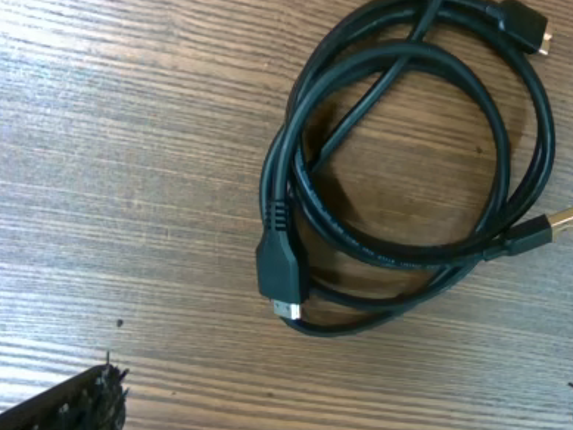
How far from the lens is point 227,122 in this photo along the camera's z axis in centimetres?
20.3

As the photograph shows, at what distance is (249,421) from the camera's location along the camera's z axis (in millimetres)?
240

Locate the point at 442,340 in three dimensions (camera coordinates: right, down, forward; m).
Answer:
(0.079, 0.063, 0.231)

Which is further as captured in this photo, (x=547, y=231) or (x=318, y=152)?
(x=318, y=152)

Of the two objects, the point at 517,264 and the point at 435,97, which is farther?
the point at 517,264

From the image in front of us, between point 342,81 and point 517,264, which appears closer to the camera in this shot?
point 342,81

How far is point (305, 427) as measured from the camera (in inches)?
9.52

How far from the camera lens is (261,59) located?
0.646ft

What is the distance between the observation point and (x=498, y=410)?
243 mm

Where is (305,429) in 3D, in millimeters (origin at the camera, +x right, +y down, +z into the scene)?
(10, 109, 242)

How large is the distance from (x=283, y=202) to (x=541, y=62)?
0.130 metres

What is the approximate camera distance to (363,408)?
0.786ft

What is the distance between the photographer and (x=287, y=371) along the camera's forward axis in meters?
0.233

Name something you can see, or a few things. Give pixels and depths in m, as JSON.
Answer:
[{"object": "chunky black plug", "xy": [280, 268], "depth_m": 0.188}, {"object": "gold-tipped plug", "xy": [557, 226], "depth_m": 0.178}]

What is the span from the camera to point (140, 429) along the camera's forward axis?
0.239 meters

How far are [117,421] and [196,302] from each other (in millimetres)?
124

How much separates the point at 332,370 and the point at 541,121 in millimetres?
151

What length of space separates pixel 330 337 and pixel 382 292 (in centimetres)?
3.4
